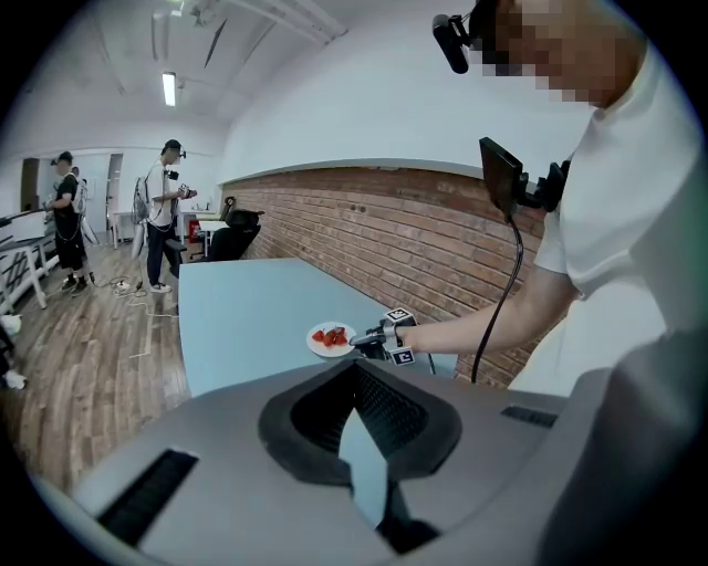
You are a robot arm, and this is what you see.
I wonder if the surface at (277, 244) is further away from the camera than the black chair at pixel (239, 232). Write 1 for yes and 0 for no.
1

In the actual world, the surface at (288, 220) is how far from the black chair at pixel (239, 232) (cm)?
approximately 40.9 cm

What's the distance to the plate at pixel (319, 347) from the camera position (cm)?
approximately 45.5 cm

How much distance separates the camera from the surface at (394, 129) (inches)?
approximately 21.3 in

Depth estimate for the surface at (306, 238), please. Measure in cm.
approximately 116.8 cm

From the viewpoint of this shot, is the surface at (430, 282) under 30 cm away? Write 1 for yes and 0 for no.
0

